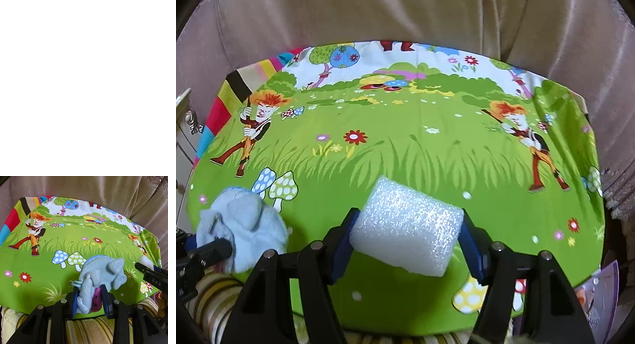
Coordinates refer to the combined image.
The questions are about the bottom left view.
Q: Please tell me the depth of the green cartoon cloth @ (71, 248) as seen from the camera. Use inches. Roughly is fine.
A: Approx. 10 in
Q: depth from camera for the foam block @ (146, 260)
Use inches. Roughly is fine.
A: Approx. 7 in
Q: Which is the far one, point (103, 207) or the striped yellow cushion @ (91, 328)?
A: Point (103, 207)
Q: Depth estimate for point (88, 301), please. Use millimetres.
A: Approx. 89 mm
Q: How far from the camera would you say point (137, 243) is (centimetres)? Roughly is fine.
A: Approx. 44 cm
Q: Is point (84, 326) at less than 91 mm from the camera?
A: No
